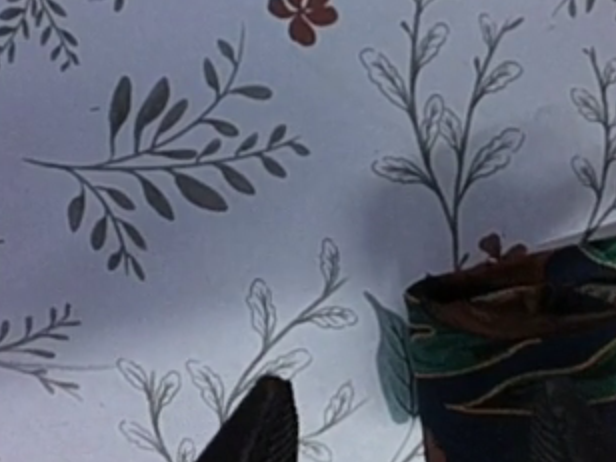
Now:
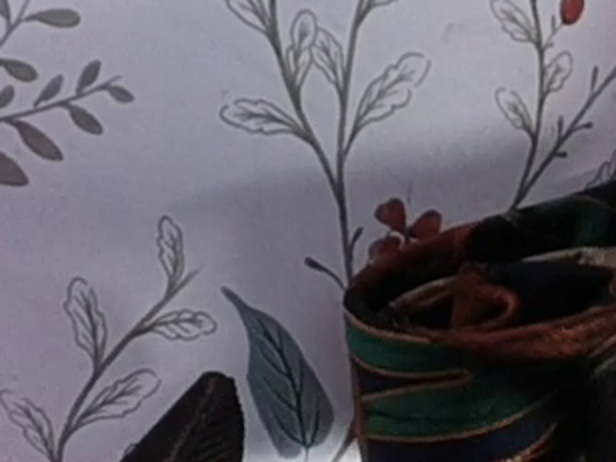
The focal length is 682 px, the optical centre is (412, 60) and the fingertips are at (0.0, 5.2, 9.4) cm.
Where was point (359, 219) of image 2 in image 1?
[467, 247]
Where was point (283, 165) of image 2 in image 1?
[414, 205]
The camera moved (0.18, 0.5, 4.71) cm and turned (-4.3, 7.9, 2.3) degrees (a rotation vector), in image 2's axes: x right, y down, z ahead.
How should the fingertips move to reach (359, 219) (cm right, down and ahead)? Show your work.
In image 1: (467, 247)
Lens distortion: too large to triangulate
Estimated depth ≈ 12.1 cm
Right of the camera = (x - centre x) × depth / focal length = (359 - 412) × 12.1 / 682 = -0.9 cm
Down from the camera = (y - centre y) × depth / focal length = (219 - 60) × 12.1 / 682 = 2.8 cm
From the fingertips = (right, down, depth) - fingertips = (-0.9, 2.8, 12.1) - (0.0, 5.2, 9.4) = (-0.9, -2.4, 2.7) cm
Would closing now pinch that exact spot? no
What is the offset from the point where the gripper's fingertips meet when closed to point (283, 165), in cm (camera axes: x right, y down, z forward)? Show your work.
In image 1: (414, 205)
Lens distortion: too large to triangulate
Estimated depth ≈ 11.7 cm
Right of the camera = (x - centre x) × depth / focal length = (283 - 412) × 11.7 / 682 = -2.2 cm
Down from the camera = (y - centre y) × depth / focal length = (165 - 60) × 11.7 / 682 = 1.8 cm
From the fingertips = (right, down, depth) - fingertips = (-2.2, 1.8, 11.7) - (0.0, 5.2, 9.4) = (-2.2, -3.4, 2.3) cm
Would closing now pinch that exact spot? no
